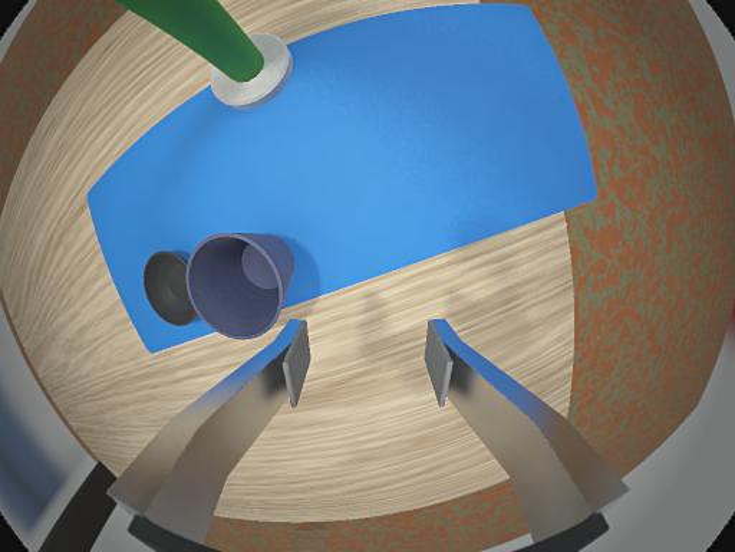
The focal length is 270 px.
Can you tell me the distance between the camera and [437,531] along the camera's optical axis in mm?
1680

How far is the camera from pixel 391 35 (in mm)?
206

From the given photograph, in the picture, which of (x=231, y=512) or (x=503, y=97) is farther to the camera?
(x=231, y=512)

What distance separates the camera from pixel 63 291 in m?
0.29

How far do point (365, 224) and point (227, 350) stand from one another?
0.773ft

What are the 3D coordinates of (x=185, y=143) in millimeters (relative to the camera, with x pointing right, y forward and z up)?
(-208, 236, 152)

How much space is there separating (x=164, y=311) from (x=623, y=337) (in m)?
1.99

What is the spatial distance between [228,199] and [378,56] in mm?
218

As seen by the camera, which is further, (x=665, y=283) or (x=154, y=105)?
(x=665, y=283)

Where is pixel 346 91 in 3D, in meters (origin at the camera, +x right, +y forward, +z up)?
(-0.021, 0.227, 0.184)

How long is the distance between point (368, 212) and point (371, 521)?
2400mm

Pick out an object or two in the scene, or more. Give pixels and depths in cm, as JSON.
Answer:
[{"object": "cup", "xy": [240, 282], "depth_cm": 26.5}, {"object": "bowl", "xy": [168, 288], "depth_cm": 28.1}]

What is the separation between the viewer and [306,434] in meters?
0.35

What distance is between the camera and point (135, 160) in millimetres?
236

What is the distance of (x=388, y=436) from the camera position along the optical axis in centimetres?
35.5

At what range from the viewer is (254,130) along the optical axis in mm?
237

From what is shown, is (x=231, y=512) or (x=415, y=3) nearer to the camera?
(x=415, y=3)

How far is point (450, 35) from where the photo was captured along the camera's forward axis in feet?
0.67
